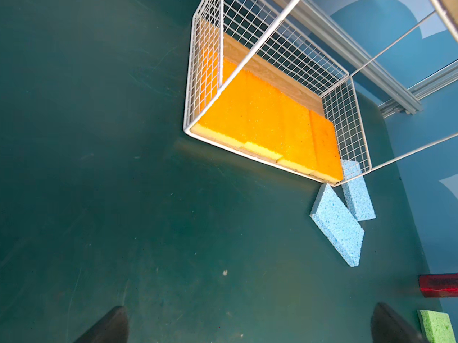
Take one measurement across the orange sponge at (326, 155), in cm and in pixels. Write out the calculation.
Actual span ≈ 11.0 cm
Edge pixels: (325, 118), (327, 181)
Apparent span = sqrt((327 - 325)^2 + (181 - 118)^2) = 63 px
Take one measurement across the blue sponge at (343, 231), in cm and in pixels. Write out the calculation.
Actual span ≈ 12.5 cm
Edge pixels: (317, 196), (360, 254)
Apparent span = sqrt((360 - 317)^2 + (254 - 196)^2) = 72 px
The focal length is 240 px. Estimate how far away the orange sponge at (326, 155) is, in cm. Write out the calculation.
Distance = focal length * actual span / apparent span = 240 * 11.0 / 63 = 41.9 cm
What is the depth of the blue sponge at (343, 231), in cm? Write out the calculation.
Distance = focal length * actual span / apparent span = 240 * 12.5 / 72 = 41.7 cm
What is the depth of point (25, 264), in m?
0.169
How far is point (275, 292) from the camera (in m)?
0.297
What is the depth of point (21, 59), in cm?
21.0
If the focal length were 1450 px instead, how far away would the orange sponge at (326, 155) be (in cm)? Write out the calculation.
Distance = focal length * actual span / apparent span = 1450 * 11.0 / 63 = 253.2 cm
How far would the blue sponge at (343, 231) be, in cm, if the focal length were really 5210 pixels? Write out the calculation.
Distance = focal length * actual span / apparent span = 5210 * 12.5 / 72 = 904.5 cm
